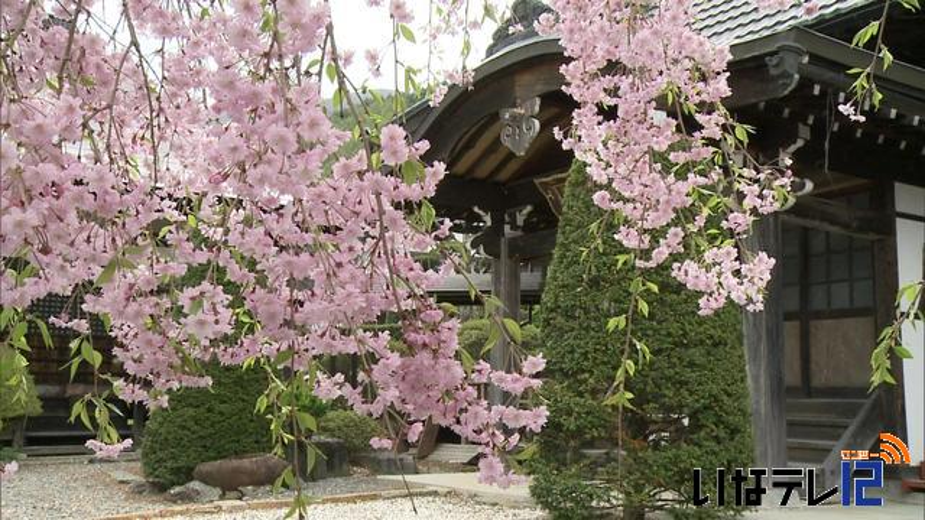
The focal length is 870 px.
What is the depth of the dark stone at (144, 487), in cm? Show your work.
Edge pixels: (129, 488), (158, 488)
True size ≈ 24.8 cm
Size in pixels = 158 - 129 = 29 px
Distance = focal length × true size / size in pixels = 870 × 24.8 / 29 = 744.0 cm
